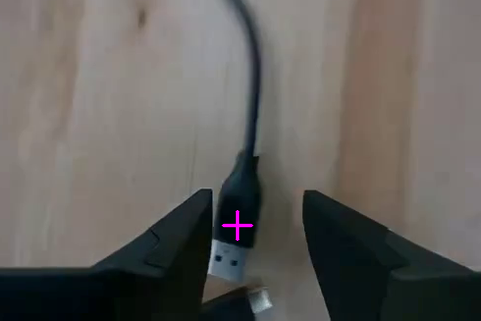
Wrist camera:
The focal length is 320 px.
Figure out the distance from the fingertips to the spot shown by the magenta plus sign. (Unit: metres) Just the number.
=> 0.015
